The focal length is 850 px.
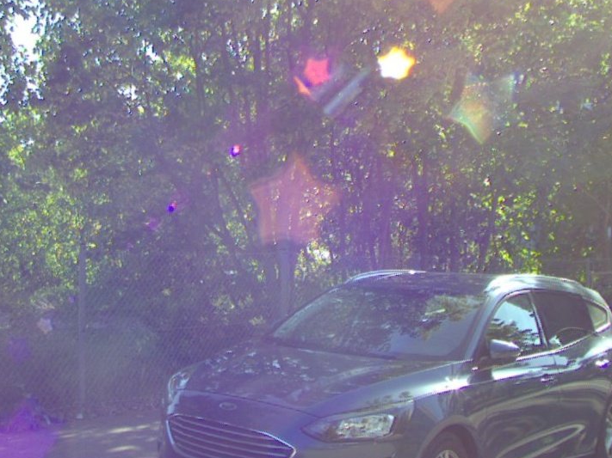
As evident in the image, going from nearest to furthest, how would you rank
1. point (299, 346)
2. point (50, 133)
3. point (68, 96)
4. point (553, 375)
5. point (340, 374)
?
1. point (340, 374)
2. point (299, 346)
3. point (553, 375)
4. point (68, 96)
5. point (50, 133)

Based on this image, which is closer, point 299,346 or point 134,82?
point 299,346

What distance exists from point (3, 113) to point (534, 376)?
514 cm

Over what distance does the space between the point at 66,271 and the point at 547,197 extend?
16.0 meters

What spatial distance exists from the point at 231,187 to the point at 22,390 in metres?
5.29

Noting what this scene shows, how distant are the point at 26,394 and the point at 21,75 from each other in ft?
11.5

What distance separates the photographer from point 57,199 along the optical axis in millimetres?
28447

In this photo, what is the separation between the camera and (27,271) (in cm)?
3070

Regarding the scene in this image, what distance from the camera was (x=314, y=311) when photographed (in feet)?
21.1

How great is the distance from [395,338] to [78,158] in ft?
19.7

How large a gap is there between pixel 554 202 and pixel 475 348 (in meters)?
13.9

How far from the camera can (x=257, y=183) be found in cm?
1074

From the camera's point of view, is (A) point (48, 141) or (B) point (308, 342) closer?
(B) point (308, 342)

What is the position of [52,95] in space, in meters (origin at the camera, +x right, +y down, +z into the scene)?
(-2.79, -1.44, 9.18)

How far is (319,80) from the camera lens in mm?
10139

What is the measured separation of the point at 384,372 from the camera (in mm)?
5011

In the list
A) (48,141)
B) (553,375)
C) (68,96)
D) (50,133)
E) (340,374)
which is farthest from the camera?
(50,133)

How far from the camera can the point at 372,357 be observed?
17.3ft

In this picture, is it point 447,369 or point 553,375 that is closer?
point 447,369

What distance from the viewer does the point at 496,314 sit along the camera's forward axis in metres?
5.87

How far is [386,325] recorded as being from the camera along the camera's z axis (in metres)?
5.81

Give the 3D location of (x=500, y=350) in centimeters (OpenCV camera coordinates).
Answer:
(113, 71, 557)

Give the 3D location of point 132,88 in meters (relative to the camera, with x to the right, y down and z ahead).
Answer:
(-2.20, -1.75, 10.77)
